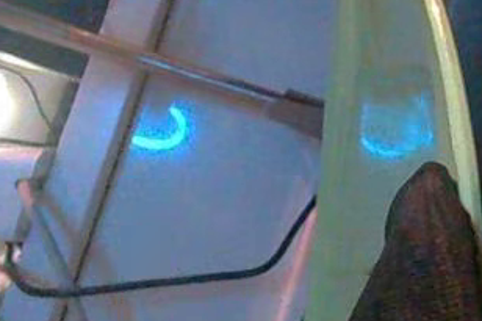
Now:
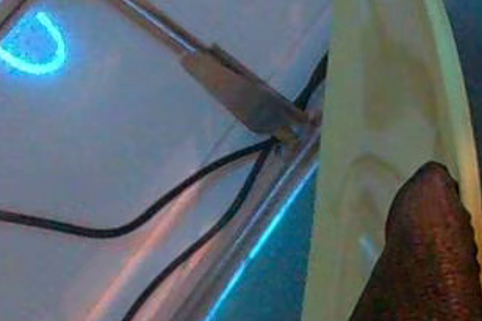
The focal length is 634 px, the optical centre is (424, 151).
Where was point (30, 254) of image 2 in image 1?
[208, 309]
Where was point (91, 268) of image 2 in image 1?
[257, 306]
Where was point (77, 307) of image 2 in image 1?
out of view
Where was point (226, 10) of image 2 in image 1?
[288, 58]
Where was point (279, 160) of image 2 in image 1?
hidden
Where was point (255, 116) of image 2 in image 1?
hidden
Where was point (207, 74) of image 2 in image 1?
[289, 115]
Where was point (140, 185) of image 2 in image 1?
[271, 227]
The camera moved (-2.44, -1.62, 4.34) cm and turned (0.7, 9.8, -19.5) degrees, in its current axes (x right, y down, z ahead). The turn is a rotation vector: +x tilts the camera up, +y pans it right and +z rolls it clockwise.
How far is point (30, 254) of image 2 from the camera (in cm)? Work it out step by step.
Same point in image 1: (208, 309)
Lens distortion: small
With the camera's turn undone = (208, 309) rotated by (-0.7, -9.8, 19.5) degrees = (32, 223)
Shift in y = 223 - 254 = -31 px
Pixels from centre = 223 - 151 = 72 px
Depth = (focal length * move down - pixels from centre * move ahead) / shift = (634 * (-1.62) - 72 * 4.34) / (-31) = (-1027.08 - 312.48) / (-31) = -1339.56 / (-31) = 43.2 cm
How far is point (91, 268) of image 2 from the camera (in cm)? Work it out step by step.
Same point in image 1: (257, 306)
Lens distortion: small
With the camera's turn undone = (257, 306) rotated by (-0.7, -9.8, 19.5) degrees = (88, 237)
Shift in y = 237 - 268 = -31 px
Pixels from centre = 237 - 151 = 86 px
Depth = (focal length * move down - pixels from centre * move ahead) / shift = (634 * (-1.62) - 86 * 4.34) / (-31) = (-1027.08 - 373.24) / (-31) = -1400.32 / (-31) = 45.2 cm
